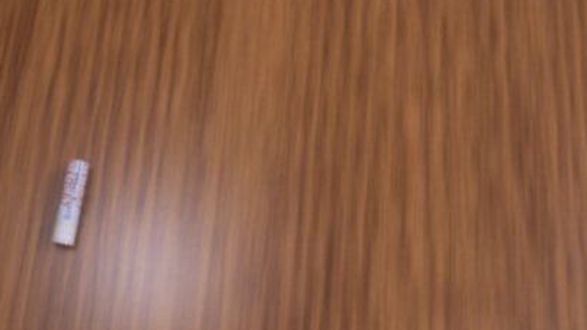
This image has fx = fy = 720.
Let me check the distance from the battery at pixel x=70, y=204 to the point at x=192, y=304. Give it in millimetres.
Answer: 81 mm
Along the viewing direction, how far away is the point at x=358, y=38, in millimetres?
Answer: 416 mm
What's the length of the vector from the point at x=564, y=166 to the point at x=308, y=156, in millimetres?
Answer: 141 mm
Checking: how far is the battery at pixel x=70, y=204 from my camera right now, in millimetres?
Answer: 369 mm
Give me the range from the camera to the point at x=308, y=156. Give it in millimetres.
Answer: 392 mm
What depth would a depth sensor at the camera report for the point at x=318, y=90, in millimetres?
Answer: 405 mm
The point at x=192, y=236: less than 200 mm from camera? Write 1 for yes and 0 for no.
Answer: 0
